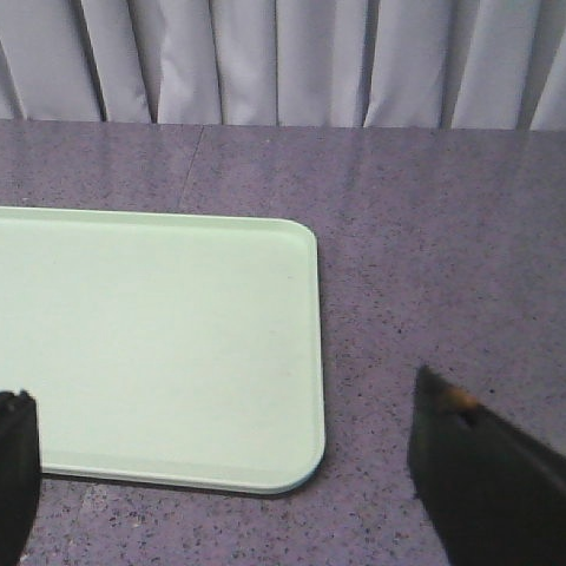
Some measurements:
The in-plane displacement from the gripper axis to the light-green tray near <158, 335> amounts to 4 centimeters left and 12 centimeters down.
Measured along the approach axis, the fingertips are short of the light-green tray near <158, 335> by 27 centimeters.
